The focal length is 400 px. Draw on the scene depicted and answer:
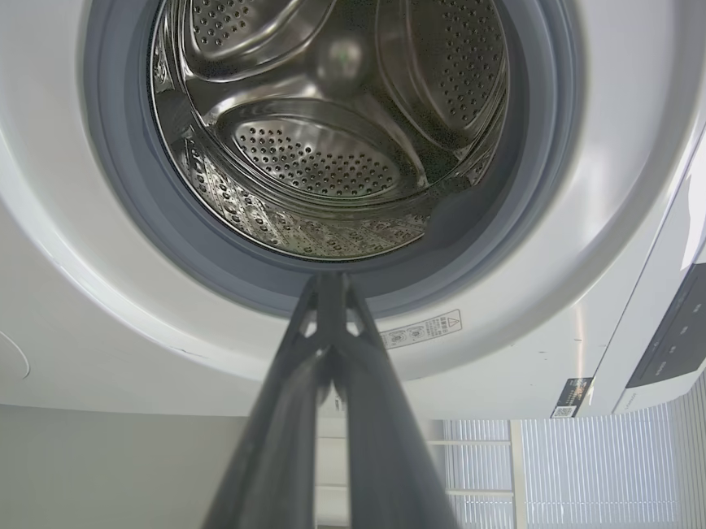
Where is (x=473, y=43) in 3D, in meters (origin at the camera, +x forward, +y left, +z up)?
(0.555, -0.168, 0.309)

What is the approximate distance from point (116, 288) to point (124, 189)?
105mm

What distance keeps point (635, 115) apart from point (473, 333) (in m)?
0.217

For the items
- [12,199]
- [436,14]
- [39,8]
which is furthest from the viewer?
[436,14]

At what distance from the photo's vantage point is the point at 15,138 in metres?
0.287

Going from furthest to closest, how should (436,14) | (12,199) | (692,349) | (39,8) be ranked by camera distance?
(436,14) > (692,349) > (12,199) > (39,8)

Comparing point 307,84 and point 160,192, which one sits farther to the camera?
point 307,84

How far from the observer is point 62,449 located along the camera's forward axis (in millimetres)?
619

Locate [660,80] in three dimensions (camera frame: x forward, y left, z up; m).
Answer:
(0.252, -0.195, 0.117)

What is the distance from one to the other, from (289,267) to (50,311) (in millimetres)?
231

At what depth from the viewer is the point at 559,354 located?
0.376m

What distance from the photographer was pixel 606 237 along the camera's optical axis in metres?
0.312

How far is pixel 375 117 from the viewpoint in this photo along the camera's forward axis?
66.0cm

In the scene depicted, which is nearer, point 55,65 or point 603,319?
point 55,65

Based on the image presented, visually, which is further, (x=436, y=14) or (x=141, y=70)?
(x=436, y=14)

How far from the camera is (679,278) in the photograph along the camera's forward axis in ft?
1.079

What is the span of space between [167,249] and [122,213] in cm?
4.6

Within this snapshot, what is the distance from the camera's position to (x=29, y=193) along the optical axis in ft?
1.013

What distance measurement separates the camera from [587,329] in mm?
358

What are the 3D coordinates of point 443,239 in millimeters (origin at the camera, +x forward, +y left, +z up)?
(366, -81, 23)

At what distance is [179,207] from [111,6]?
0.166 m

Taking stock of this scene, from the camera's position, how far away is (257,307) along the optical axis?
37.6 centimetres

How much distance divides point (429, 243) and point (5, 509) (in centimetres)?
66.9
